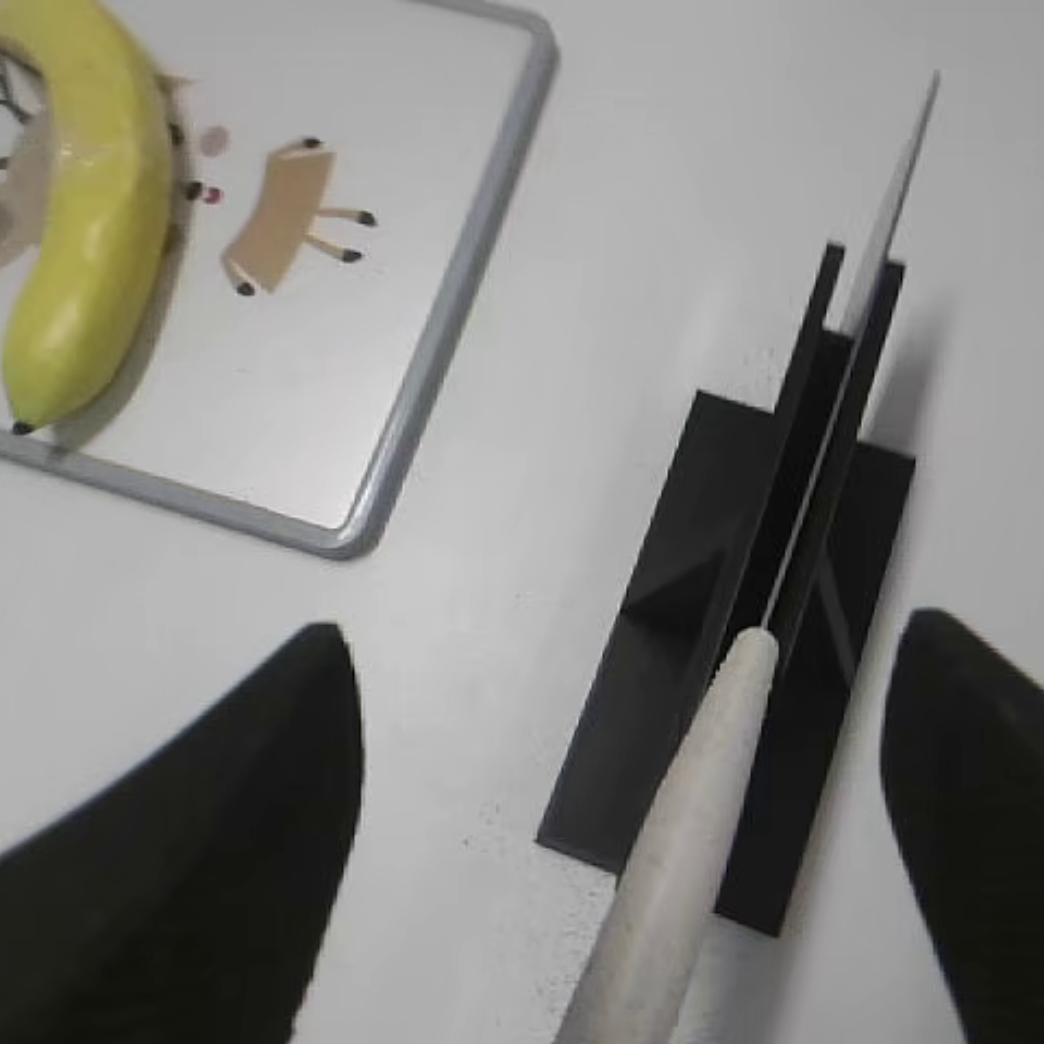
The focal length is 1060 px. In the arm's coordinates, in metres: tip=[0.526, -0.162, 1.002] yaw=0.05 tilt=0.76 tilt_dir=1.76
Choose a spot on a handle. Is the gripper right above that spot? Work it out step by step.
Handle: at (625, 1001)
Where the gripper would land: (680, 760)
Error right in the image ≈ -0.010 m
Error up in the image ≈ -0.040 m
Image right, in the arm's axes = (cos(yaw), sin(yaw)) = (cos(0.05), sin(0.05)) = (0.999, 0.050)
Image up, in the arm's axes = (-sin(yaw), cos(yaw)) = (-0.050, 0.999)
Move = error right * image right + error up * image up = -0.010 * (0.999, 0.050) + (-0.040) * (-0.050, 0.999) = (-0.008, -0.040) m
Target = tip + move = (0.526, -0.162) + (-0.008, -0.040) = (0.518, -0.202) m
Length of the move = sqrt((-0.008)^2 + (-0.040)^2) = 0.041 m
Lined up (within 0.02 m)? 0.041 >= 0.02, so no
